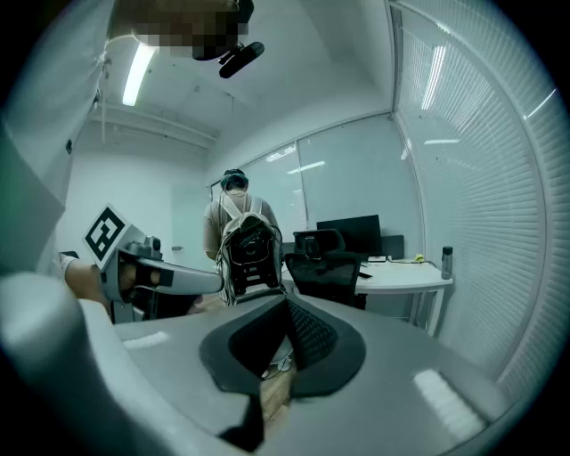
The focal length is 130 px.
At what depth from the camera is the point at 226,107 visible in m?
1.98

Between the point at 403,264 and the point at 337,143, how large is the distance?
146.4cm

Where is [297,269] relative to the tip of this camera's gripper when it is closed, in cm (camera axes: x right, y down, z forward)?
(9.3, 25.2, 81.7)

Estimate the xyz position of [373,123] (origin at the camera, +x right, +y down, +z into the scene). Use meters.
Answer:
(1.036, -1.205, 1.168)

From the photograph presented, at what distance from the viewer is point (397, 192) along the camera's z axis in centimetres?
110.6

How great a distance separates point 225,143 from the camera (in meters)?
2.45

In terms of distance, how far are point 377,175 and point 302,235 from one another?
1118 mm

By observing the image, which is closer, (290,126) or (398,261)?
(398,261)

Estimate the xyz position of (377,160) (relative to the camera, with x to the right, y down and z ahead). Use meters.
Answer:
(0.991, -0.706, 1.192)

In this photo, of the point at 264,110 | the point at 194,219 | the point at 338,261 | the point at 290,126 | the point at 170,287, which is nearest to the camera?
the point at 170,287

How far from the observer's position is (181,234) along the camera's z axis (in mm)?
2118

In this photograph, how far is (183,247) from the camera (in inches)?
82.94

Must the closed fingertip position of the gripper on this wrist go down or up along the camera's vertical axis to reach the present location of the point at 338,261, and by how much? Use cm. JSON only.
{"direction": "down", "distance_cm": 15.2}

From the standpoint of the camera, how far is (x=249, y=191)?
6.851 ft

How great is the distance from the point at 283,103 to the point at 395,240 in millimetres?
2506

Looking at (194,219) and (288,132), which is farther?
(194,219)

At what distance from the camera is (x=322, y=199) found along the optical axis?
1513mm

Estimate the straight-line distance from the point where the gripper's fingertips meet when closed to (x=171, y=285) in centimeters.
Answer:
11.7

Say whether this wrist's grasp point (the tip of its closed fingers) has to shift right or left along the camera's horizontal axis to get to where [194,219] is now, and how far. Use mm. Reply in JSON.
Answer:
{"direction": "left", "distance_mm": 1784}

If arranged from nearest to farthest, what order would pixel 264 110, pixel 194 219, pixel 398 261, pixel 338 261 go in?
1. pixel 338 261
2. pixel 398 261
3. pixel 264 110
4. pixel 194 219

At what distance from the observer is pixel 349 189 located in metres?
1.36

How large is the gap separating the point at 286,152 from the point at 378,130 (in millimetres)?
1212

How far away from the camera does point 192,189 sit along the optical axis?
7.940 feet

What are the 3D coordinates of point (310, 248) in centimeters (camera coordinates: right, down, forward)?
(14.8, 12.5, 76.4)

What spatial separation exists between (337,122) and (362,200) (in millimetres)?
1037

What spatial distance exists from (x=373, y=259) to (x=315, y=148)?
1.44m

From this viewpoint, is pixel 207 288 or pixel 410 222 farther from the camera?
pixel 410 222
